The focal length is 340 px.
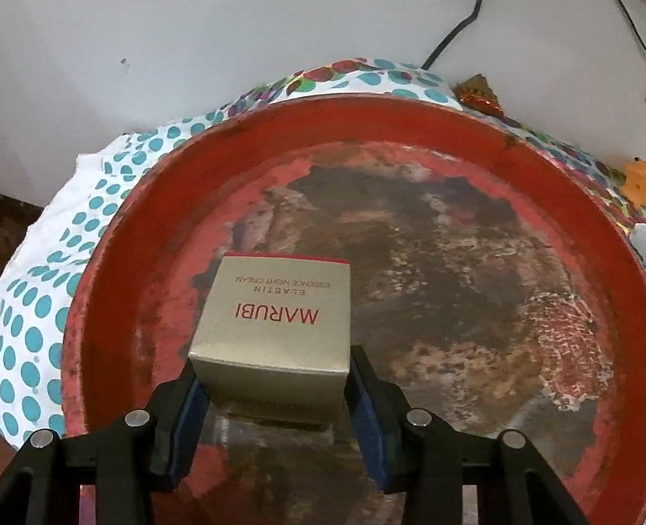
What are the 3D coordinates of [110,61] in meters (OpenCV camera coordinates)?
(-0.335, -0.336, 0.394)

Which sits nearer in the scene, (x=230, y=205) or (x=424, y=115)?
(x=230, y=205)

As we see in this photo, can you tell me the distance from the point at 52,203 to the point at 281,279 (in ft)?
1.58

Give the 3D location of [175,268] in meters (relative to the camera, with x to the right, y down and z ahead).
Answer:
(-0.076, 0.003, 0.162)

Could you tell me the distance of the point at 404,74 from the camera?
29.0cm

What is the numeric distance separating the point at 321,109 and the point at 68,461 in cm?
23.8

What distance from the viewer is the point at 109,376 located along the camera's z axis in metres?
0.10

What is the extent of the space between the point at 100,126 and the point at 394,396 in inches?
27.25

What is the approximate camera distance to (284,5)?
0.30 m

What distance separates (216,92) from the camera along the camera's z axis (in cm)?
41.8

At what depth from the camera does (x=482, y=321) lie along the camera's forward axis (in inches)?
6.34

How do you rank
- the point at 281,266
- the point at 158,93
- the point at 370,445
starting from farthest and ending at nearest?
the point at 158,93 → the point at 281,266 → the point at 370,445

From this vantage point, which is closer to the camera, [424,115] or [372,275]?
[372,275]

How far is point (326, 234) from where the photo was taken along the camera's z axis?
0.609 ft

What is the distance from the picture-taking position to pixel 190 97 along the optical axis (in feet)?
1.42

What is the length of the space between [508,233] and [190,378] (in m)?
0.21

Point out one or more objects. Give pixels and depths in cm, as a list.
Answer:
- small gold carton (278, 328): 9.0 cm
- round red tray (444, 127): 23.5 cm

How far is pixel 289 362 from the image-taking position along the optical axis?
0.277ft
